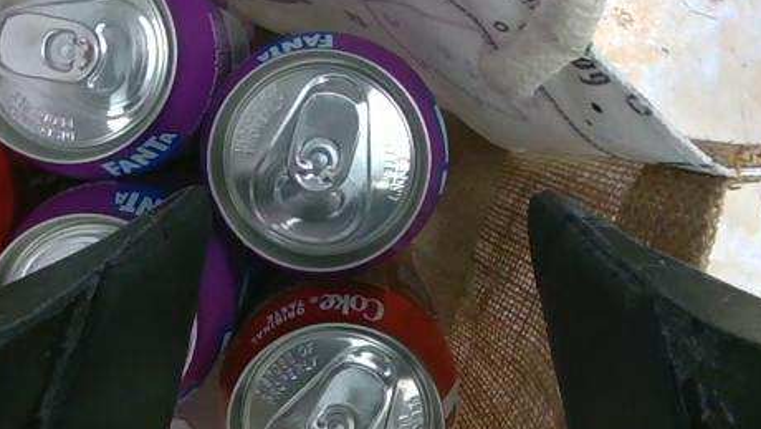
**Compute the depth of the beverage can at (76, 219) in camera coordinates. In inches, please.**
6.2

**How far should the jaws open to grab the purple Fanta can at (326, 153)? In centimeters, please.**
6.0

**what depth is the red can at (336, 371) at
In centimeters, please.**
15.6

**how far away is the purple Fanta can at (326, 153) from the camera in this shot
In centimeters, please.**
15.6

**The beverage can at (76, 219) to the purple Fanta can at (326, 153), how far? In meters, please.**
0.064

